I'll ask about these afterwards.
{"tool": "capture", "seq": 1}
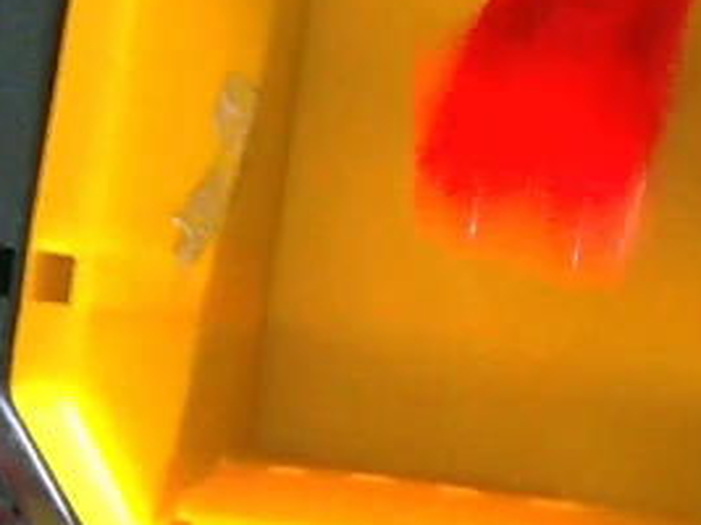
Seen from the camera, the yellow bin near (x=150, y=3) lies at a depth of 14.3 cm.
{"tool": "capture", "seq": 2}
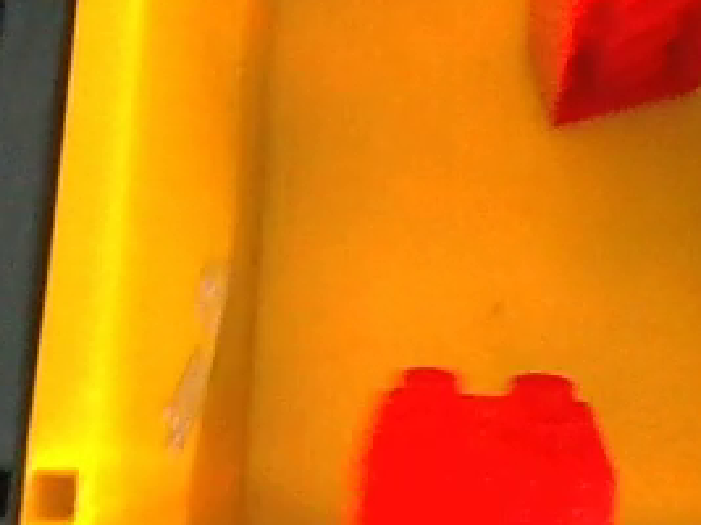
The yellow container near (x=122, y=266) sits 14.0 cm from the camera.
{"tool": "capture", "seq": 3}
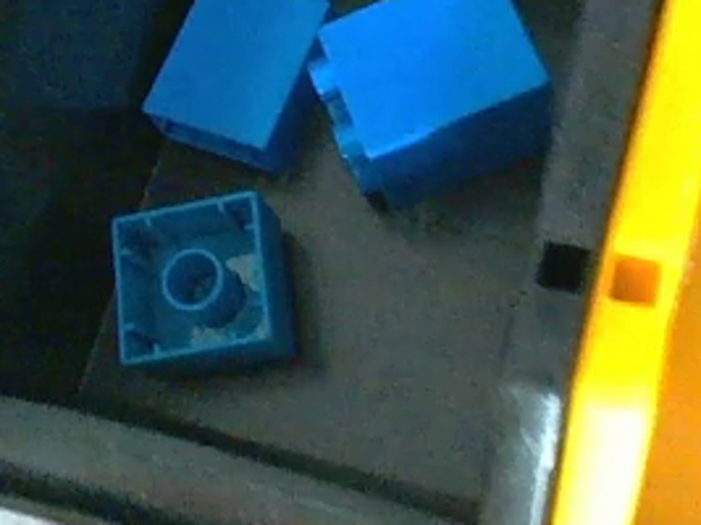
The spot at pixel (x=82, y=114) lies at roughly 21.2 cm from the camera.
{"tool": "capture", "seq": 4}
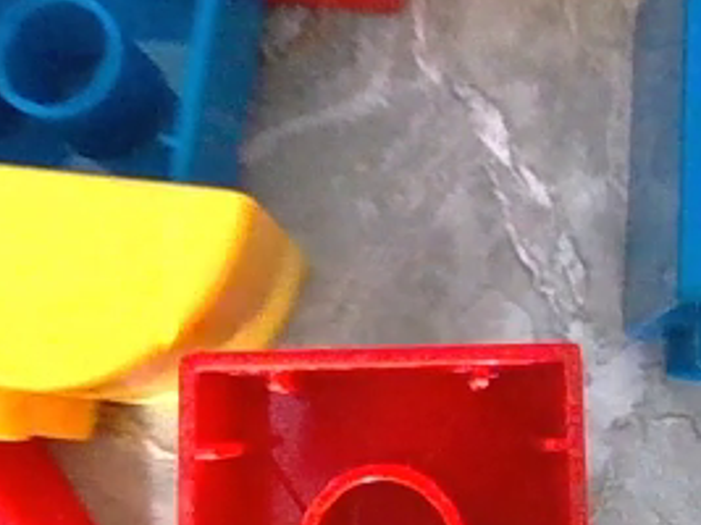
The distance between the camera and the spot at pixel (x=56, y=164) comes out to 11.2 cm.
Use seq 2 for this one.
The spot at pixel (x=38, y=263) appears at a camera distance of 14.1 cm.
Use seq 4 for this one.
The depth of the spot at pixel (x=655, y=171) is 9.6 cm.
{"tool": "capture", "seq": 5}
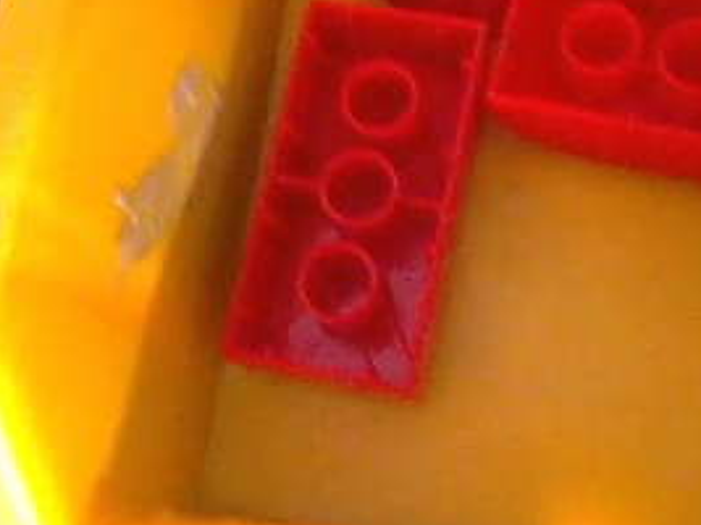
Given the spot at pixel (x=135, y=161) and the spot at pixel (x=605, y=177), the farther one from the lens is the spot at pixel (x=605, y=177).
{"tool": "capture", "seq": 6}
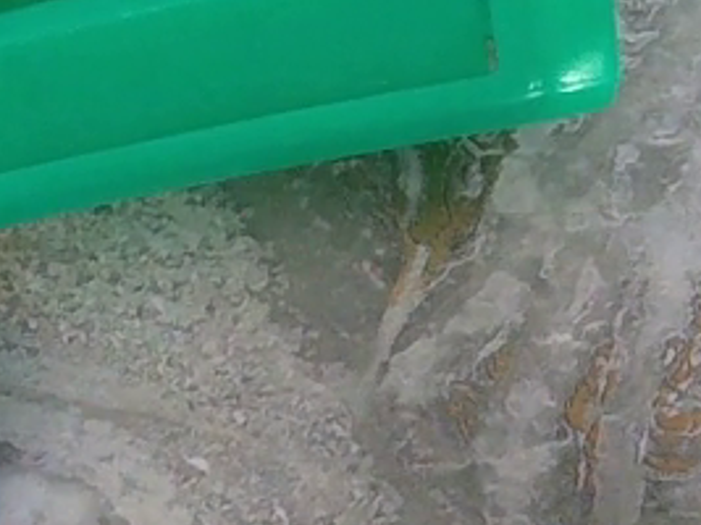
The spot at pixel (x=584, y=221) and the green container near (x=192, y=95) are 6.2 cm apart.
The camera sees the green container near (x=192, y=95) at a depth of 13.3 cm.
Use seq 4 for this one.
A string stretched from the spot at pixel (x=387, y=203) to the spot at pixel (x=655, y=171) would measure 3.3 cm.
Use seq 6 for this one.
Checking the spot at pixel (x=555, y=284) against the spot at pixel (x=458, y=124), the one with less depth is the spot at pixel (x=458, y=124).
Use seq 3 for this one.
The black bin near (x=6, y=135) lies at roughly 19.1 cm from the camera.
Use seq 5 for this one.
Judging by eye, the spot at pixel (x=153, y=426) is 16.0 cm from the camera.
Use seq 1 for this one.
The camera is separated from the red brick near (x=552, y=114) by 17.2 cm.
